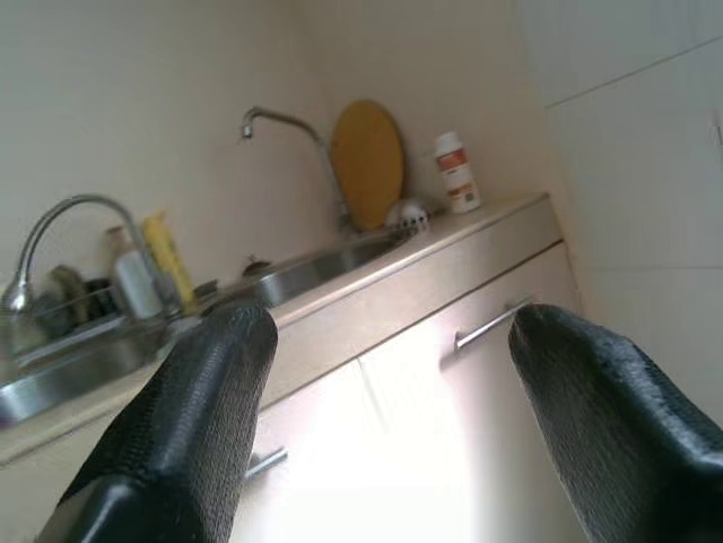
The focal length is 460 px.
which one is more distant the point at <271, 278> or the point at <386, 423>
Of the point at <271, 278> and the point at <386, 423>, the one farther from the camera is the point at <271, 278>.
If I drew a straight line from the point at <386, 423> to the point at <379, 225>, how long would it be, in centimeters?
Going straight from the point at <386, 423> to the point at <379, 225> covers 53.2 cm.
What's the depth of the point at <330, 295> in this frame, in centimeters?
The distance from the camera to the point at <330, 295> comes out to 52.3 cm.
Is it more than 39 cm from the camera to the point at <485, 465>?
Yes.
